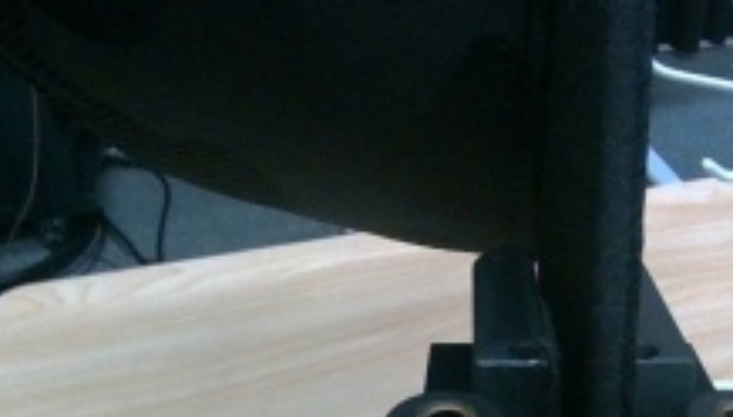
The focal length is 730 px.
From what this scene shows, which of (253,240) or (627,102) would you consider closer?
(627,102)

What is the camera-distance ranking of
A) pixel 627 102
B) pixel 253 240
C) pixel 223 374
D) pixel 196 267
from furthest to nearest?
pixel 253 240, pixel 196 267, pixel 223 374, pixel 627 102

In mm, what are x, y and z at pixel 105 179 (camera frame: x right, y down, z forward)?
(-603, -61, 1851)

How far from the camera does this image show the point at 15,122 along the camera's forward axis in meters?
1.341

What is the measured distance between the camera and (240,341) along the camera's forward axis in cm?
44.8

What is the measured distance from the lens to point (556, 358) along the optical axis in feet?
0.258

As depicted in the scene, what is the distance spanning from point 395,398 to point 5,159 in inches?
45.81

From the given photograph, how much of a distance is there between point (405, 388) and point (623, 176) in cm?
35.2

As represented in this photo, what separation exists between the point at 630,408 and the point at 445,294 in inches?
15.87

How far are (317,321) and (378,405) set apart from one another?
0.080 metres

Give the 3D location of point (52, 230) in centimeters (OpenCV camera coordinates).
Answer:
(-61.6, 4.9, 156.9)

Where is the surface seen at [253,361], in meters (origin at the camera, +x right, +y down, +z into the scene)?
(-0.064, 0.090, 0.434)

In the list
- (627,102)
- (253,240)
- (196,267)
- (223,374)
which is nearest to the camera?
(627,102)

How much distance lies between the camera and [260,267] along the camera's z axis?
50.9 centimetres

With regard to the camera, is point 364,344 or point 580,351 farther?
point 364,344

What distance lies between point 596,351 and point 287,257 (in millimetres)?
452

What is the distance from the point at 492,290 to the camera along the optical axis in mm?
94

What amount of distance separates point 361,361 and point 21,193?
1.158 meters

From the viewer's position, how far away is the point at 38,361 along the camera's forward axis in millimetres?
449

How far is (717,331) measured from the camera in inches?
16.70

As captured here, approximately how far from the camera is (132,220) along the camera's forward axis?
1700 millimetres

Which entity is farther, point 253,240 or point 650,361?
point 253,240

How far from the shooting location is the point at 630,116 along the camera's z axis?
0.067 m
